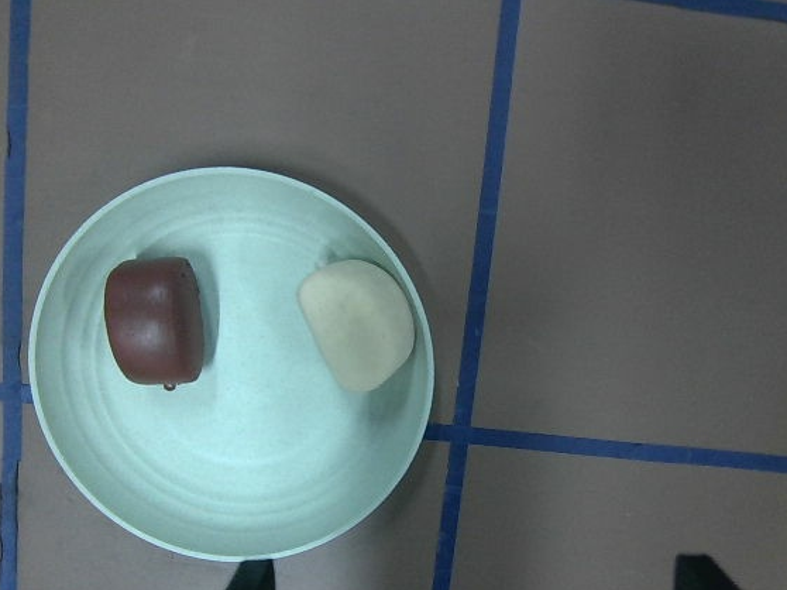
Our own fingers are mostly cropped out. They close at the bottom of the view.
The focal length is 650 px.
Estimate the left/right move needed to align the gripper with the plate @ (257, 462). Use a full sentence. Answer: Compared with the fingertips, the plate @ (257, 462) sits off to the side by 10.1 cm to the left.
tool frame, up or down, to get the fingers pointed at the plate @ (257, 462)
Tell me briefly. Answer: The gripper should go down.
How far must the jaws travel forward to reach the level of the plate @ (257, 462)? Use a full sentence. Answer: Projected onto the approach axis, the distance from the fingertips to the plate @ (257, 462) comes to 19.5 cm.
